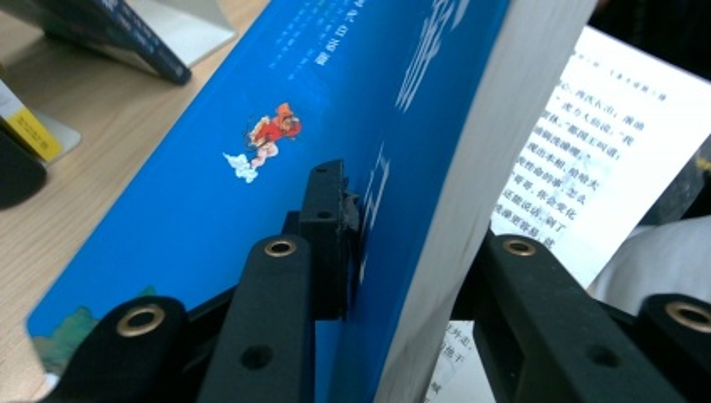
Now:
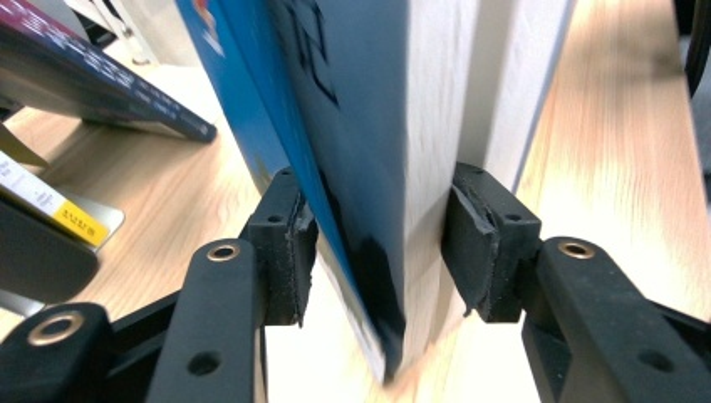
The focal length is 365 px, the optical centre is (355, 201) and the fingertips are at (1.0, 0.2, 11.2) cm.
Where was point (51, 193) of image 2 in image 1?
[10, 97]
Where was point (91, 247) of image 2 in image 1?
[42, 161]
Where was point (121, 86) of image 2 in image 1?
[104, 6]
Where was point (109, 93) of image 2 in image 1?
[90, 10]
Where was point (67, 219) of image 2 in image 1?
[22, 126]
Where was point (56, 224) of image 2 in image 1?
[10, 129]
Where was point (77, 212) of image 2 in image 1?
[34, 123]
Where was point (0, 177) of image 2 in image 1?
out of view
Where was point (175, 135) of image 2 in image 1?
[147, 69]
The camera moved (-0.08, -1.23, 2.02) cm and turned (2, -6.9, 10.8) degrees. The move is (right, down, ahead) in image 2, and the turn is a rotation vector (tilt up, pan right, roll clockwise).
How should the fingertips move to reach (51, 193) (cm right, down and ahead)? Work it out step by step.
Match in image 1: (10, 97)
Lens distortion: small, but the parallax is too slight for a reliable depth
Depth by eye ≈ 21.7 cm
Right of the camera ≈ -18.3 cm
Down from the camera ≈ -0.5 cm
Offset = (right, down, depth) - fingertips = (-18.3, -0.5, 21.7) - (1.0, 0.2, 11.2) = (-19.3, -0.7, 10.5) cm
If I closed now, would that point be between the fingertips? no
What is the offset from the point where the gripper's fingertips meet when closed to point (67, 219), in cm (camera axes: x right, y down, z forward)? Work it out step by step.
Match in image 1: (22, 126)
Lens distortion: small
Without the rotation = (22, 126) rotated by (-2, 6.9, -10.8) degrees = (90, 199)
Shift in x = 90 - 67 = 23 px
Pixels from centre = 90 - 355 = -265 px
Depth = (focal length * move right - pixels from centre * move ahead) / shift = (365 * (-0.08) - (-265) * 2.02) / 23 = (-29.2 - (-535.3)) / 23 = 506.1 / 23 = 22.0 cm
Right of the camera = (x - centre x) * depth / focal length = (67 - 355) * 22.0 / 365 = -17.4 cm
Down from the camera = (y - centre y) * depth / focal length = (219 - 201) * 22.0 / 365 = 1.1 cm
Offset = (right, down, depth) - fingertips = (-17.4, 1.1, 22.0) - (1.0, 0.2, 11.2) = (-18.4, 0.9, 10.8) cm
If I closed now, would that point be between the fingertips? no
